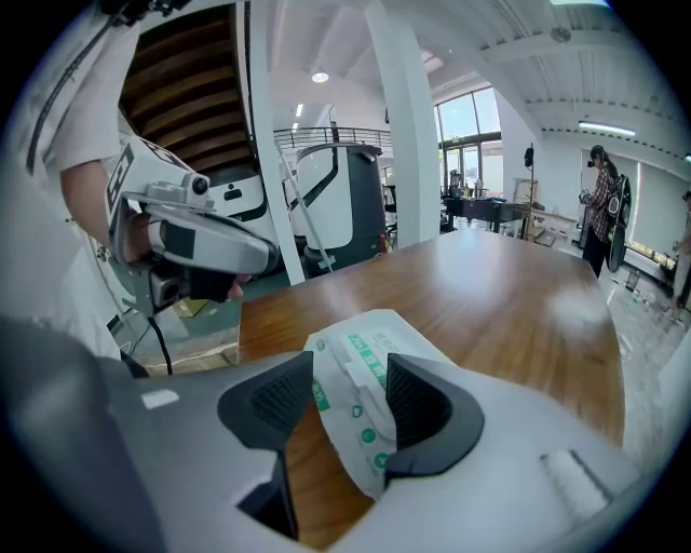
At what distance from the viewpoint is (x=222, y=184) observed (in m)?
1.10

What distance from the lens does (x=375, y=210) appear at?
1.29m

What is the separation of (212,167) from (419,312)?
2.77 metres

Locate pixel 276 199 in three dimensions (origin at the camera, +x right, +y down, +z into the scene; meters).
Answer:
(-0.395, -0.414, 0.818)

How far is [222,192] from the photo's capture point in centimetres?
113.2

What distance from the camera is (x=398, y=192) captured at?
3.439 feet

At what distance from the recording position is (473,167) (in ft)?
13.98

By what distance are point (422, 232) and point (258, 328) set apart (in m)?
1.05

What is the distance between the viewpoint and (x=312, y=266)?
50.40 inches

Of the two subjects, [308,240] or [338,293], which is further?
[308,240]

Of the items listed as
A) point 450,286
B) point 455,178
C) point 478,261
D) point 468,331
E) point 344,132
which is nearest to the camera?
point 468,331

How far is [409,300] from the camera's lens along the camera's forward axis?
0.929 feet

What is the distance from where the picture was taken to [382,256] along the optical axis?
49.4cm

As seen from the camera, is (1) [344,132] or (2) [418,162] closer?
(2) [418,162]

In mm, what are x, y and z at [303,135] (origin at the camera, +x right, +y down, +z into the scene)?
(-1708, -5370, 5092)

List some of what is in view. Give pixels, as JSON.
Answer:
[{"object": "pack", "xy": [361, 416]}]

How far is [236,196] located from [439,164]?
163.3 centimetres

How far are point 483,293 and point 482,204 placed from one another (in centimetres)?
117.8
